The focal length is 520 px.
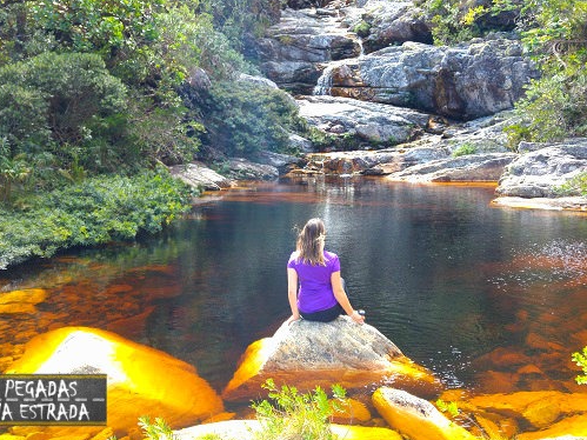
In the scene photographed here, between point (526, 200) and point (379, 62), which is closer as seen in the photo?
point (526, 200)

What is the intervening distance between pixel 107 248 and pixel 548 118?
22.0 meters

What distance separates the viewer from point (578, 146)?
21.7 meters

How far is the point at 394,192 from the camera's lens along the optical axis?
23267 mm

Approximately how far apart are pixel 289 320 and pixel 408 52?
35.7m

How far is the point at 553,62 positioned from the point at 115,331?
26064 millimetres

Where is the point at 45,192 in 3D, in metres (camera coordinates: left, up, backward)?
(5.79, 0.65, -12.21)

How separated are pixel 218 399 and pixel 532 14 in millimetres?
32979

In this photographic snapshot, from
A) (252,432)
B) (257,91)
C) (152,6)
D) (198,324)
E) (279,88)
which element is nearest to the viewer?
(252,432)

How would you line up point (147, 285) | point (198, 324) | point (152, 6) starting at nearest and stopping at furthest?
point (198, 324)
point (147, 285)
point (152, 6)

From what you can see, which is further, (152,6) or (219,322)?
(152,6)

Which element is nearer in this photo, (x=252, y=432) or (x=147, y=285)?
(x=252, y=432)

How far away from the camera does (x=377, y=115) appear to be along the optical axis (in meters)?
35.5

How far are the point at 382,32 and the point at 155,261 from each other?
118 ft

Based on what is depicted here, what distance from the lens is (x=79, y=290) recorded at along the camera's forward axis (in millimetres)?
8933

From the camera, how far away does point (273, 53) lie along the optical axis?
42.0 meters

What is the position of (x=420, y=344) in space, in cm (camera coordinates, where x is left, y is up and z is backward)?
(-162, -158, -657)

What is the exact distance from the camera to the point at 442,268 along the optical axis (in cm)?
1022

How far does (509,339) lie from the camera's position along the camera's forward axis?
6.62 m

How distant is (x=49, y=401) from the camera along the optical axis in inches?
167

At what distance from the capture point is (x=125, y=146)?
53.3ft

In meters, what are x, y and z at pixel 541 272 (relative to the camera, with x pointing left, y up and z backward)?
(-4.72, -0.99, -9.76)

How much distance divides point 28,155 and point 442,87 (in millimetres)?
30732
